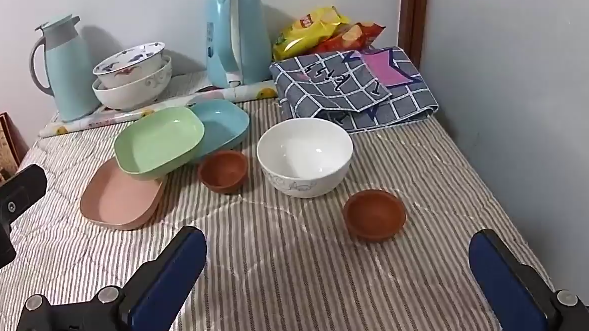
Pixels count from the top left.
- Measure the width of the white patterned bowl @ (305, 155) from the image.
- 11.7 centimetres
- Say which is more distant from the camera: the striped cloth @ (294, 312) or the blue kettle @ (238, 44).
- the blue kettle
